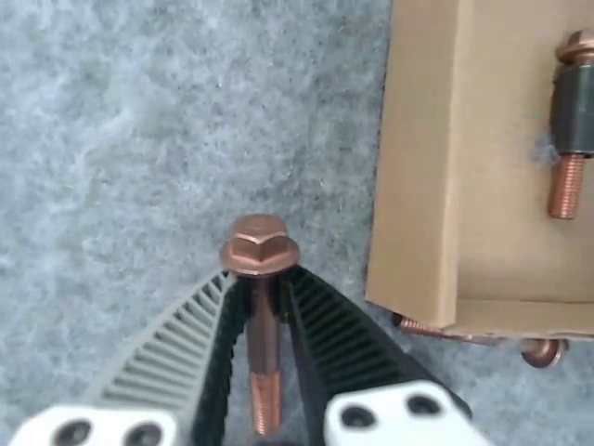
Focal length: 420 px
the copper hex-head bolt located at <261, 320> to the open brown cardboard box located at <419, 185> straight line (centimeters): 6.2
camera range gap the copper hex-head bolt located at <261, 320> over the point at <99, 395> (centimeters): 4.1
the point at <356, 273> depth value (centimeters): 15.4
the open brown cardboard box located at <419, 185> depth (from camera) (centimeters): 12.7
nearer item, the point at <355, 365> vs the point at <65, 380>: point at <355, 365>
